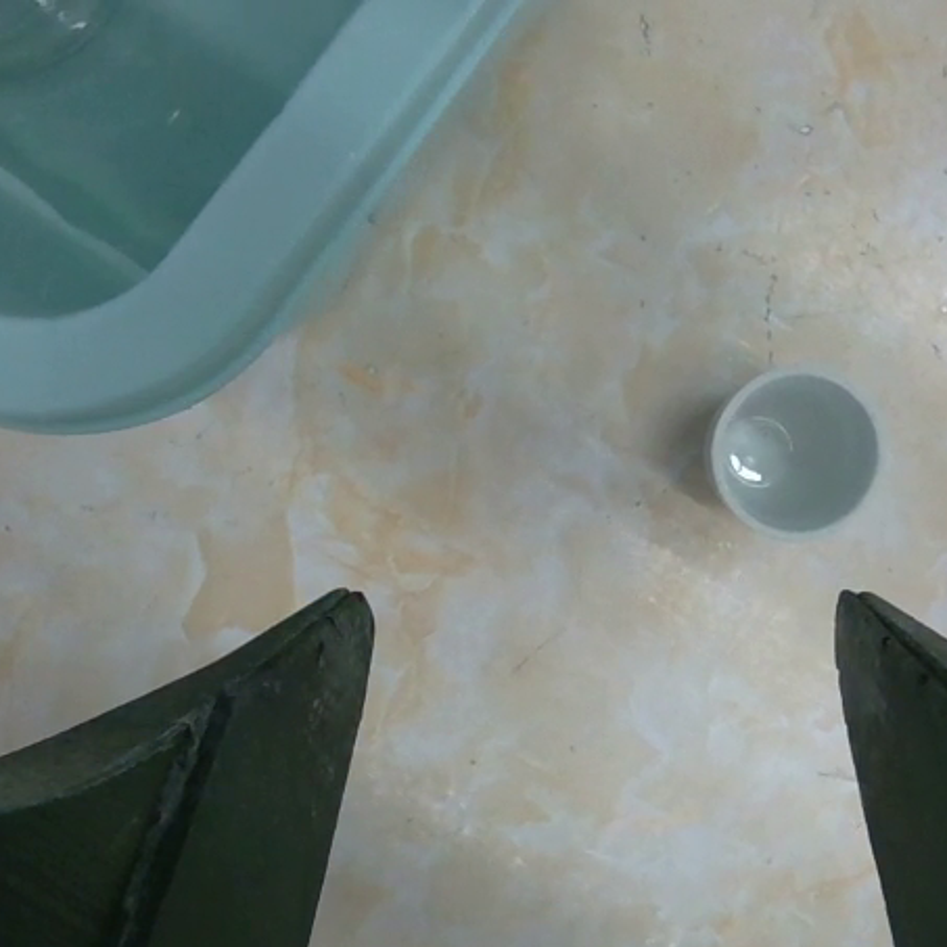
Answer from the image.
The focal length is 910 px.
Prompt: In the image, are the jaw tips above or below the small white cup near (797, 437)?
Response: Below

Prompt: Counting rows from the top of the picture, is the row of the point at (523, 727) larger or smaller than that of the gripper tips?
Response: Larger

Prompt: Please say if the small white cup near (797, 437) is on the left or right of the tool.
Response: Right

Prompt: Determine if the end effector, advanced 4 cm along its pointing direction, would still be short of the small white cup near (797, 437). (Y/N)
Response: Y

